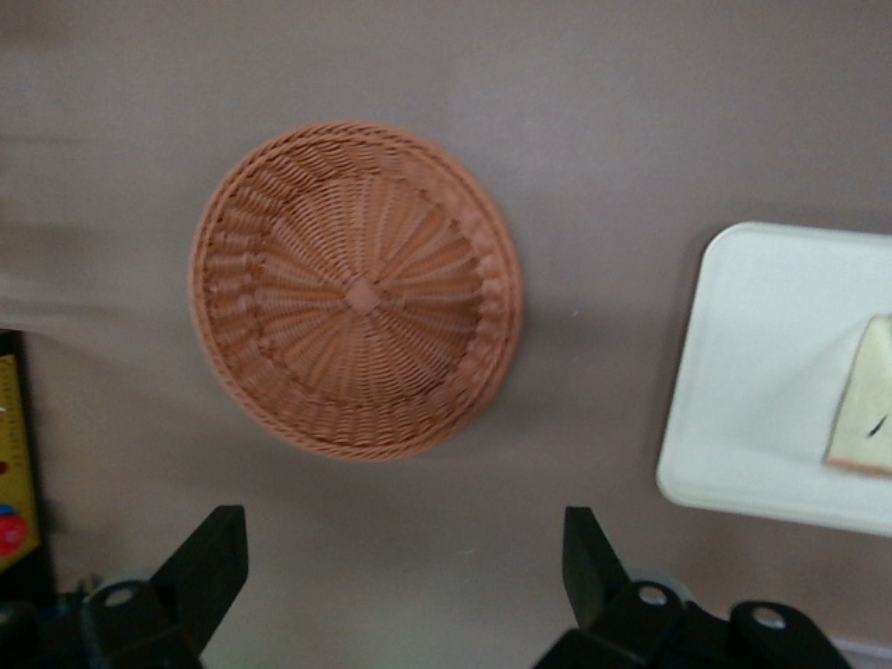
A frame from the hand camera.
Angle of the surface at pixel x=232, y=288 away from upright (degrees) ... 33°
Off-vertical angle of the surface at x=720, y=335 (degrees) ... 90°
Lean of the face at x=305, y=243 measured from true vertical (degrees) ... 88°
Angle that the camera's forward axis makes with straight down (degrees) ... 15°
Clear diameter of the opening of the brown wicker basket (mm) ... 273 mm
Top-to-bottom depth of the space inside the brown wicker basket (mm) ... 45 mm
